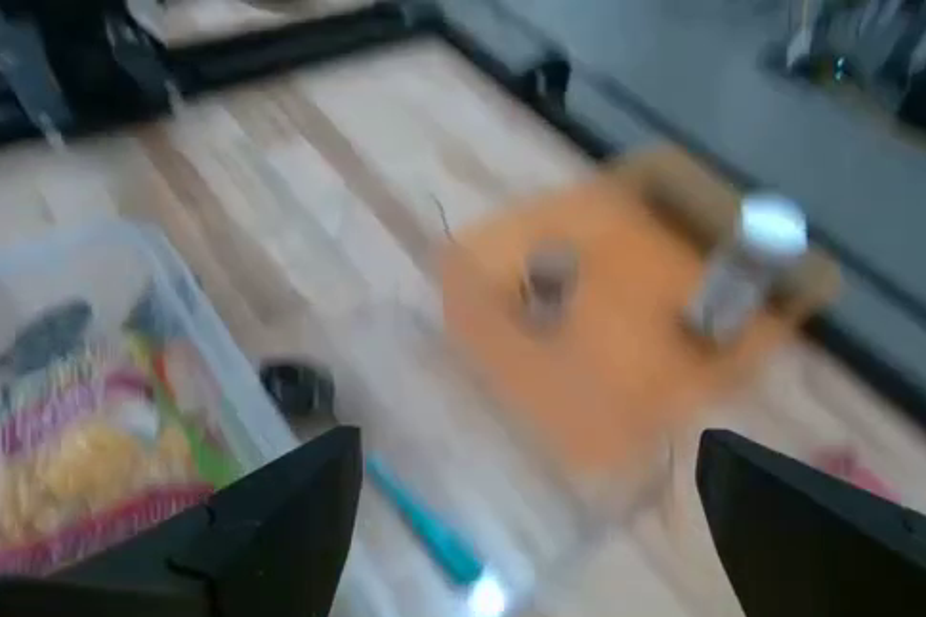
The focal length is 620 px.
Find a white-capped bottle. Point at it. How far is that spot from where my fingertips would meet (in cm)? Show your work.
Where the fingertips would meet: at (535, 452), depth: about 10.9 cm
White-capped bottle: at (764, 247), depth: about 41.2 cm
Ahead = object depth - fingertip depth = 41.2 - 10.9 = 30.3 cm
Right of the fingertips: about 18.3 cm
Down from the fingertips: about -8.5 cm
Distance = sqrt(ahead^2 + right^2 + down^2) = sqrt(30.3^2 + 18.3^2 + (-8.5)^2) = 36.4 cm
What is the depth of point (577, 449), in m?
0.422
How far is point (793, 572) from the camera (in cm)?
8.0
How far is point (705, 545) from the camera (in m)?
0.391
